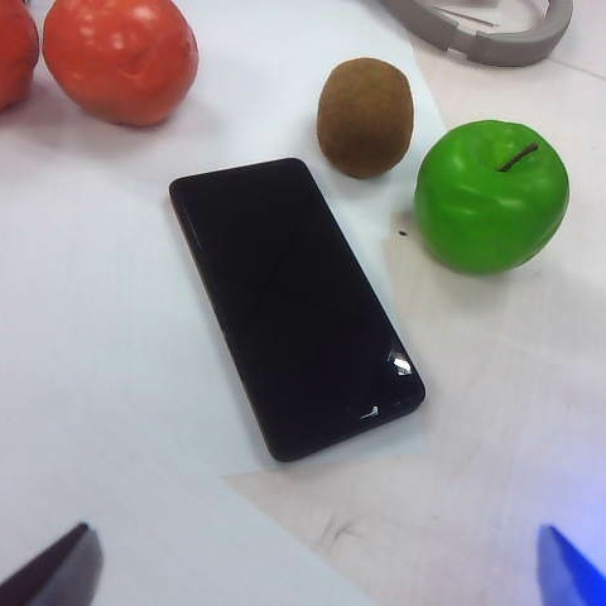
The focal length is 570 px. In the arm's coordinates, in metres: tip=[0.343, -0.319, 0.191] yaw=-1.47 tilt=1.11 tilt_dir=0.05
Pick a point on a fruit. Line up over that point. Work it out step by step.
Fruit: pixel (493, 186)
Spot straight below the gripper: below the image
Error right in the image ≈ 0.077 m
Error up in the image ≈ 0.187 m
Image right, in the arm's axes = (cos(yaw), sin(yaw)) = (cos(-1.47), sin(-1.47)) = (0.101, -0.995)
Image up, in the arm's axes = (-sin(yaw), cos(yaw)) = (0.995, 0.101)
Move = error right * image right + error up * image up = 0.077 * (0.101, -0.995) + 0.187 * (0.995, 0.101) = (0.194, -0.058) m
Target = tip + move = (0.343, -0.319) + (0.194, -0.058) = (0.537, -0.377) m
Distance to move = sqrt(0.194^2 + (-0.058)^2) = 0.202 m
Already lined up (within 0.02 m)? 0.202 >= 0.02, so no
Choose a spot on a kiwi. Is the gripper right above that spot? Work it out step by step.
Kiwi: pixel (366, 101)
Spot straight below the gripper: below the image
Error right in the image ≈ 0.014 m
Error up in the image ≈ 0.252 m
Image right, in the arm's axes = (cos(yaw), sin(yaw)) = (cos(-1.47), sin(-1.47)) = (0.101, -0.995)
Image up, in the arm's axes = (-sin(yaw), cos(yaw)) = (0.995, 0.101)
Move = error right * image right + error up * image up = 0.014 * (0.101, -0.995) + 0.252 * (0.995, 0.101) = (0.252, 0.012) m
Target = tip + move = (0.343, -0.319) + (0.252, 0.012) = (0.595, -0.307) m
Distance to move = sqrt(0.252^2 + 0.012^2) = 0.252 m
Lined up (within 0.02 m)? 0.252 >= 0.02, so no
